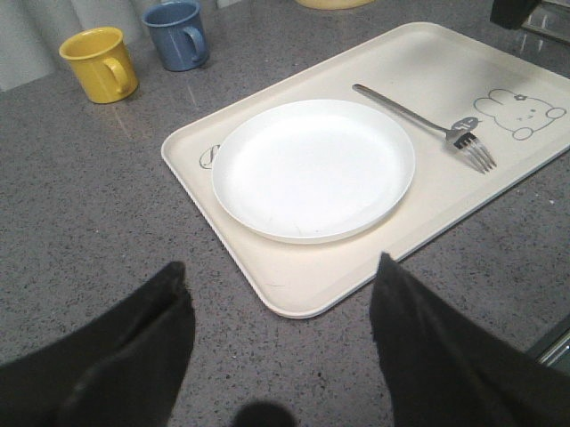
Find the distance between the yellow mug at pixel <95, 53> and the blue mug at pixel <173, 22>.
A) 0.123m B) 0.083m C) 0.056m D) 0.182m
A) 0.123m
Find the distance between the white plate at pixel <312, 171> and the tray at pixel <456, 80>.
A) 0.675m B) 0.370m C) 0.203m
C) 0.203m
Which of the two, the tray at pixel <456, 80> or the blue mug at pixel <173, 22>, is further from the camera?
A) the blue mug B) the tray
A) the blue mug
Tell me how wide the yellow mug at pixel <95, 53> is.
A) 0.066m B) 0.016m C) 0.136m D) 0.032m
A) 0.066m
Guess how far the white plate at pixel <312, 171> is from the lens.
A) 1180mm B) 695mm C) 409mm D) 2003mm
C) 409mm
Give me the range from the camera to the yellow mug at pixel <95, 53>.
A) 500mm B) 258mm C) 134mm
A) 500mm
